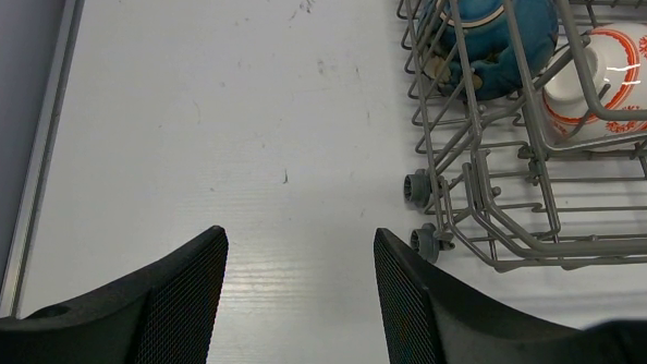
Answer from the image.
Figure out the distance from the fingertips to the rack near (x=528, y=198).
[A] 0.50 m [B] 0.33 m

B

